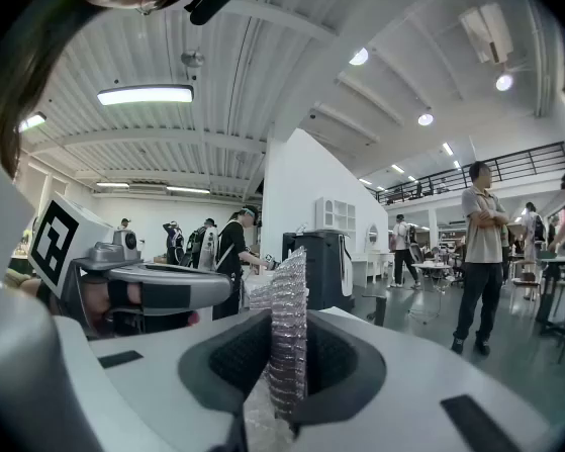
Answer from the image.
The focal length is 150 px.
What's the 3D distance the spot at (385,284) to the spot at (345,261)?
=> roughly 2.32 meters
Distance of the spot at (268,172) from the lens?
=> roughly 2.05 meters
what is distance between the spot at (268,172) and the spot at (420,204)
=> roughly 5.73 meters
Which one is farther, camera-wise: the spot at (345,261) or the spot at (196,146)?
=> the spot at (196,146)
